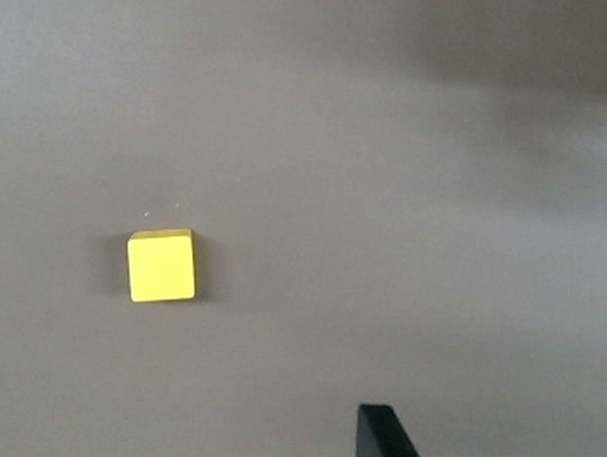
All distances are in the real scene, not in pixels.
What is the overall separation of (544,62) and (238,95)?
0.853 ft

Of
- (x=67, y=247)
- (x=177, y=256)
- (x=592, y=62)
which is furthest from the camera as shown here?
(x=592, y=62)

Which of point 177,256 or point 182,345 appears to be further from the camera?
point 182,345

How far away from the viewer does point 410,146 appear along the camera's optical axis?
1.924 ft

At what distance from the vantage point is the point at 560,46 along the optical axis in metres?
0.59

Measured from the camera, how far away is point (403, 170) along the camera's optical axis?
58.8 centimetres

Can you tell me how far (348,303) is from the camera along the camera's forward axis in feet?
1.95

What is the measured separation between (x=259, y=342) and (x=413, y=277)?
0.467ft

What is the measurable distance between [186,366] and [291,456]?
0.12m

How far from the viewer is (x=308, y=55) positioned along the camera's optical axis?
1.857 feet

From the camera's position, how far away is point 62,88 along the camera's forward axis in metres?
0.54

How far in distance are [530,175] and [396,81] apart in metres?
0.14

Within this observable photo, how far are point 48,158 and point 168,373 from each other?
0.21 meters

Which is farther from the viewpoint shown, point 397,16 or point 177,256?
point 397,16

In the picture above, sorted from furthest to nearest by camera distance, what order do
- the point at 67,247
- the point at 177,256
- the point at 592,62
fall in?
the point at 592,62 > the point at 67,247 > the point at 177,256

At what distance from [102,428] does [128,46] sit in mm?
328

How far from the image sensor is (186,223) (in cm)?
56.9

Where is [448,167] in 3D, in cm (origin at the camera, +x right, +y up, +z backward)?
(12.1, 5.3, -59.3)

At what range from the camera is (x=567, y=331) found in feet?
2.04

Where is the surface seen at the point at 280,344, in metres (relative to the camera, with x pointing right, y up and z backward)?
(-0.021, -0.098, -0.592)

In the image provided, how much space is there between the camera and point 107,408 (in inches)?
22.81

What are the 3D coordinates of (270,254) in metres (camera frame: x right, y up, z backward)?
(-0.030, -0.022, -0.582)

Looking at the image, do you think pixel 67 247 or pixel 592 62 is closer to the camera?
pixel 67 247
